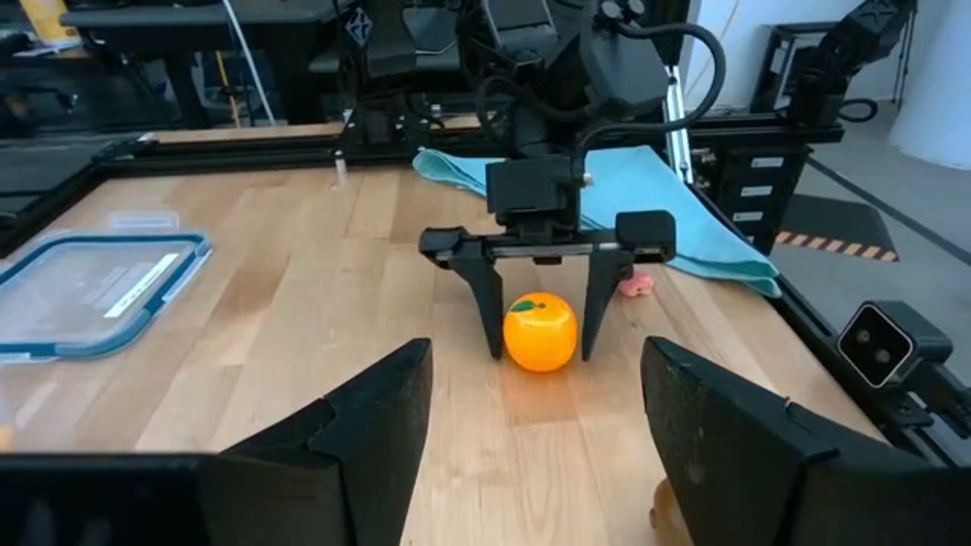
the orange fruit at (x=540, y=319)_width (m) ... 0.05
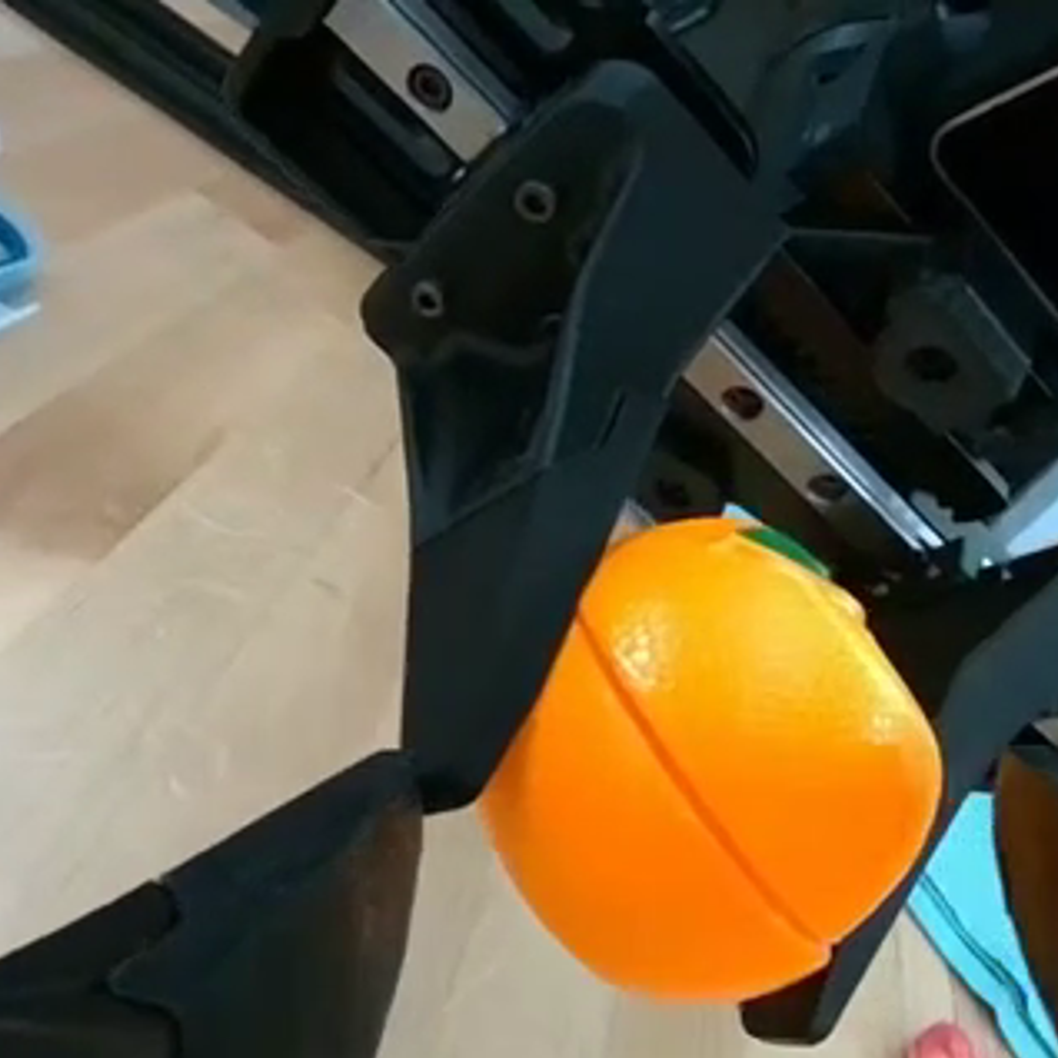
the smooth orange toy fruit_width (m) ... 0.04
